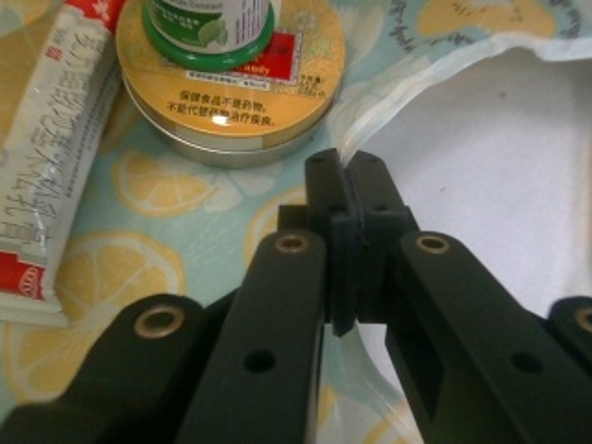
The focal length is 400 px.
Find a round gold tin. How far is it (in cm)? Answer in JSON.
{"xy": [237, 115], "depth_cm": 11.8}
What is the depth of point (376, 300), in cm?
9.1
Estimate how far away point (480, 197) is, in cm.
14.8
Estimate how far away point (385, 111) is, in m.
0.102
